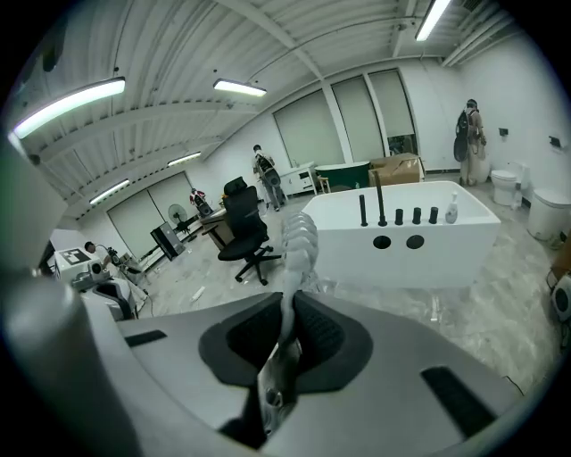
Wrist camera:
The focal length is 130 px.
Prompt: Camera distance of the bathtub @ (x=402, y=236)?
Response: 0.63 metres

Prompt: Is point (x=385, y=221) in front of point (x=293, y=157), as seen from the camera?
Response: yes

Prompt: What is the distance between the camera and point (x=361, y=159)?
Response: 2.93 metres

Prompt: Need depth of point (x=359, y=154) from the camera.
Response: 2.90 metres

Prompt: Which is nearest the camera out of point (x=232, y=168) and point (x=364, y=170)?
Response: point (x=364, y=170)

